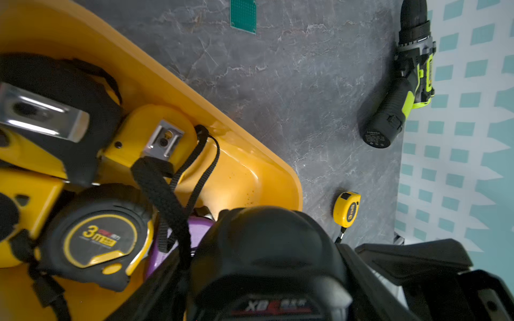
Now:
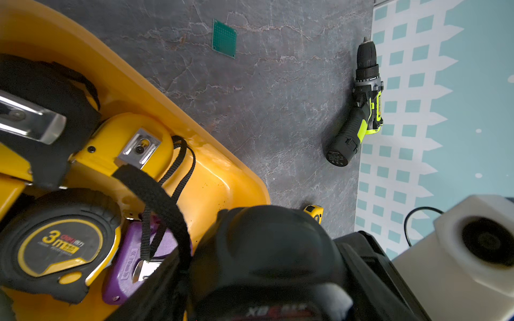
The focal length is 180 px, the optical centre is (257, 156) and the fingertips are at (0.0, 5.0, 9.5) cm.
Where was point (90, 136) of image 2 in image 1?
[115, 131]
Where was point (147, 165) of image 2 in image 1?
[172, 157]
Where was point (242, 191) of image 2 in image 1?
[271, 180]
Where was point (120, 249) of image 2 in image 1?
[154, 241]
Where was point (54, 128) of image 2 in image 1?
[79, 126]
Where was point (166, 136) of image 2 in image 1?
[188, 126]
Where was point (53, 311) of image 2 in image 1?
[101, 298]
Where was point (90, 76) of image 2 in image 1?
[109, 69]
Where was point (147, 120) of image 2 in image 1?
[169, 111]
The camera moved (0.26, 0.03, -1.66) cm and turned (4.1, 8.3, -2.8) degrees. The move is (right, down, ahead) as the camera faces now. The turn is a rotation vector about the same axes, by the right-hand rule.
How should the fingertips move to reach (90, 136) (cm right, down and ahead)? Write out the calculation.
Match in image 1: (115, 131)
Lens distortion: small
With the camera's turn undone = (115, 131) rotated by (-4.1, -8.3, 2.8) degrees = (70, 133)
Disparity in x = 70 − 90 = -20 px
Pixels from centre = 70 − 257 = -187 px
Depth = (focal length × move right − pixels from centre × move ahead) / disparity = (180 × 0.26 − (-187) × (-1.66)) / (-20) = (46.8 − 310.42) / (-20) = -263.62 / (-20) = 13.2 cm
Right of the camera = (x − centre x) × depth / focal length = (90 − 257) × 13.2 / 180 = -12.2 cm
Down from the camera = (y − centre y) × depth / focal length = (136 − 156) × 13.2 / 180 = -1.5 cm
Offset = (right, down, depth) − fingertips = (-12.2, -1.5, 13.2) − (0.0, 5.0, 9.5) = (-12.2, -6.5, 3.7) cm
If I closed now, would that point be between the fingertips? no
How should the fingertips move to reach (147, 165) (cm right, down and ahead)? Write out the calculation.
Match in image 1: (172, 157)
Lens distortion: small
With the camera's turn undone = (172, 157) rotated by (-4.1, -8.3, 2.8) degrees = (137, 165)
Disparity in x = 137 − 147 = -10 px
Pixels from centre = 137 − 257 = -120 px
Depth = (focal length × move right − pixels from centre × move ahead) / disparity = (180 × 0.26 − (-120) × (-1.66)) / (-10) = (46.8 − 199.2) / (-10) = -152.4 / (-10) = 15.2 cm
Right of the camera = (x − centre x) × depth / focal length = (147 − 257) × 15.2 / 180 = -9.3 cm
Down from the camera = (y − centre y) × depth / focal length = (165 − 156) × 15.2 / 180 = 0.8 cm
Offset = (right, down, depth) − fingertips = (-9.3, 0.8, 15.2) − (0.0, 5.0, 9.5) = (-9.3, -4.2, 5.7) cm
If I closed now, would that point be between the fingertips? no
